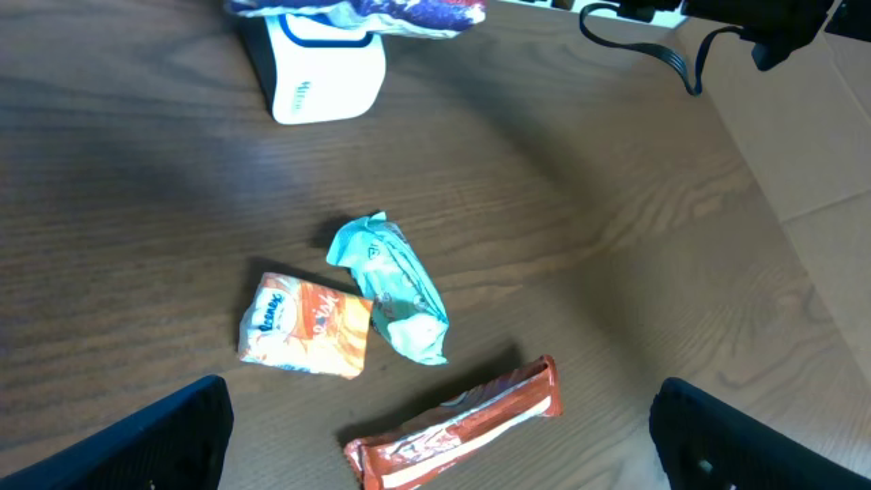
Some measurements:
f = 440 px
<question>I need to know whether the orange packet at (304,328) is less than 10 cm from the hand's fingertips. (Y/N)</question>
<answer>N.</answer>
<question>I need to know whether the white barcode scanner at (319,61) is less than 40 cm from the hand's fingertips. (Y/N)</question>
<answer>Y.</answer>
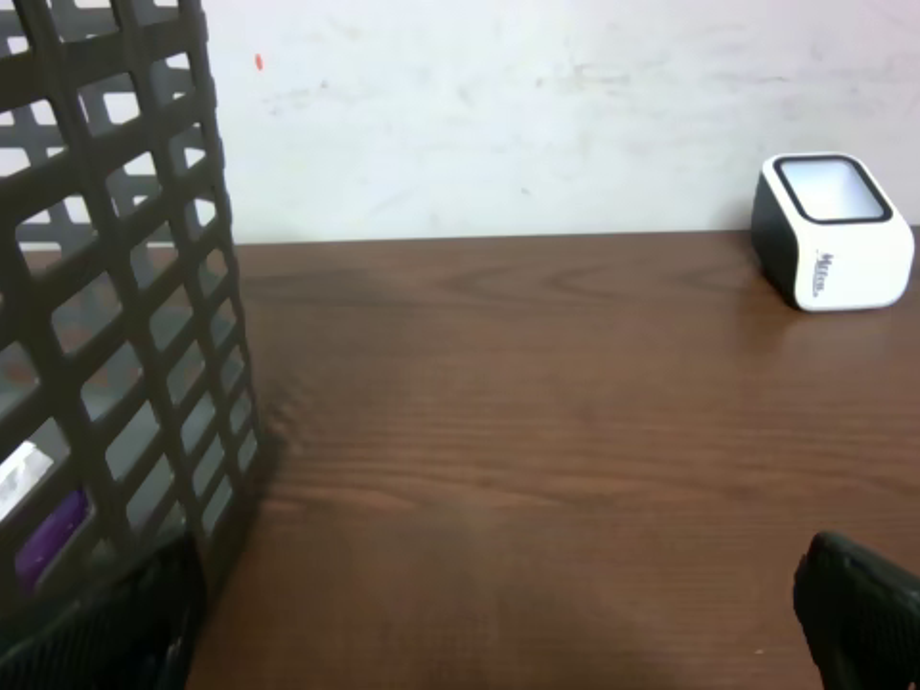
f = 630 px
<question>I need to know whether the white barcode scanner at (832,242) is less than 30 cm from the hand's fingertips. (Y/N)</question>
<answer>N.</answer>
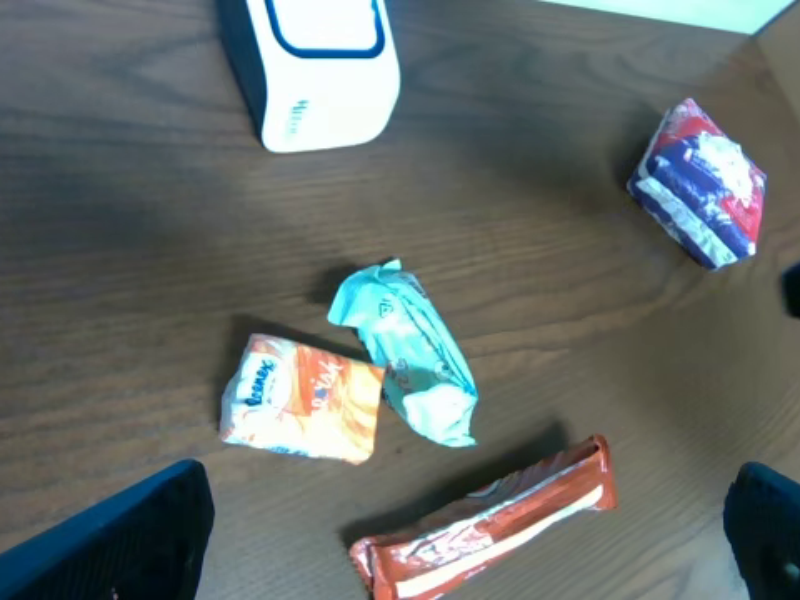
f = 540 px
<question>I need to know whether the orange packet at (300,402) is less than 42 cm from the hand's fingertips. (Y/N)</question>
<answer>Y.</answer>
